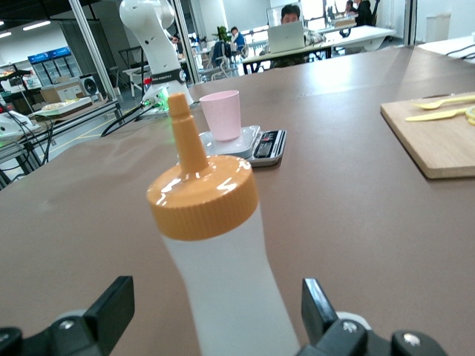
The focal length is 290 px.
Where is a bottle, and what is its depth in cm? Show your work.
Position in the image: (223, 282)
Opposite edges: (164, 243), (261, 217)
Size in pixels = √((261 - 164)² + (243 - 217)²) = 100 px
Physical size ≈ 4.7 cm
Depth = focal length × physical size / size in pixels = 290 × 4.7 / 100 = 13.6 cm
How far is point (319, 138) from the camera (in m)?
0.577
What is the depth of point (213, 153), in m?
0.519
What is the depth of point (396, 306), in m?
0.228
